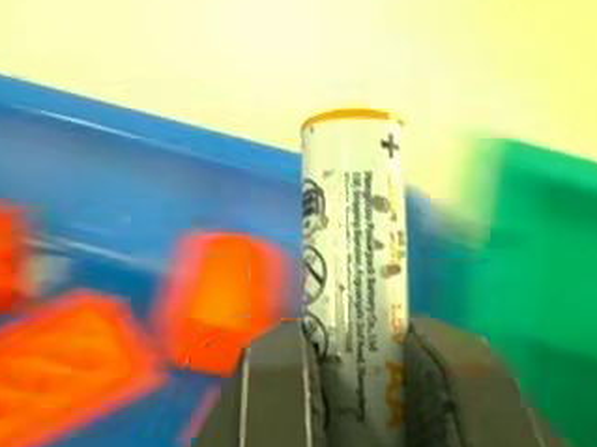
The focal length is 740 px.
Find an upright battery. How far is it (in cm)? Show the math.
Location: (352, 279)
Endpoints: (304, 294), (408, 294)
Size in pixels = 408 - 304 = 104 px
True size: about 1.3 cm
Distance = focal length * true size / size in pixels = 740 * 1.3 / 104 = 9.2 cm
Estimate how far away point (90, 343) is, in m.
0.209
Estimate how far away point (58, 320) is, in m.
0.210
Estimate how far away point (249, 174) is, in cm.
21.1
